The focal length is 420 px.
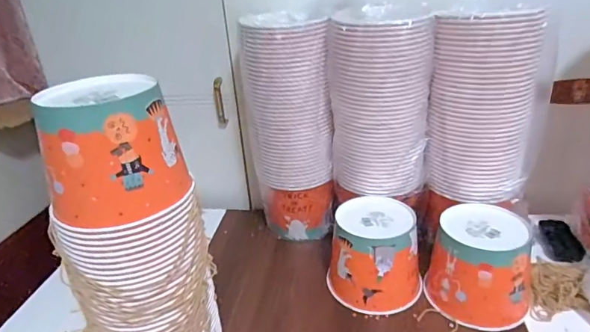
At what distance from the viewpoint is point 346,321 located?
2.228 feet

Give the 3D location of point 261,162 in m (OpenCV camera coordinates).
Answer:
(-0.066, -0.007, 0.816)

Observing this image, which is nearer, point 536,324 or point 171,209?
point 171,209

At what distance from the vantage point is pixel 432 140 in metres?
0.727

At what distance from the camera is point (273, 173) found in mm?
811

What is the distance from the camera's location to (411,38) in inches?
25.74

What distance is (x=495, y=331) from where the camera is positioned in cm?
64.3

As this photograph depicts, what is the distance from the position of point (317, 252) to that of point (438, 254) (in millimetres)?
255

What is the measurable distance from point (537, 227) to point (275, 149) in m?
0.540

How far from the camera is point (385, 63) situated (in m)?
0.674

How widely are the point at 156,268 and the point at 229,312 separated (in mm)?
251

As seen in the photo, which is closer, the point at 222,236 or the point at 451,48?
the point at 451,48

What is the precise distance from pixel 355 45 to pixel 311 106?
0.140 m

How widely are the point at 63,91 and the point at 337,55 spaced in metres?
0.410

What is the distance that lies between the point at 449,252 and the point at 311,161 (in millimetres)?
295

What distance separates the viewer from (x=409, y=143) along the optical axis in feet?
2.414

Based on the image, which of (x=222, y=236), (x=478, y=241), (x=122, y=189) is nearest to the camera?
(x=122, y=189)

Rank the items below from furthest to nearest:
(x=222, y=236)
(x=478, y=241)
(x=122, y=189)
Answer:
(x=222, y=236), (x=478, y=241), (x=122, y=189)

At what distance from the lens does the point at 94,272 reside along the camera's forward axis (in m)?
0.487

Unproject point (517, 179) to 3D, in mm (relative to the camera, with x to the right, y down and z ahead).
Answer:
(377, 23, 715)

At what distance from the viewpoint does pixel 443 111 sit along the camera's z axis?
0.691m

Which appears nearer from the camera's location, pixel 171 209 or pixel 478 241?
pixel 171 209

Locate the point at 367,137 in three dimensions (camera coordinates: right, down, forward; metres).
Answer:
(0.128, -0.051, 0.741)
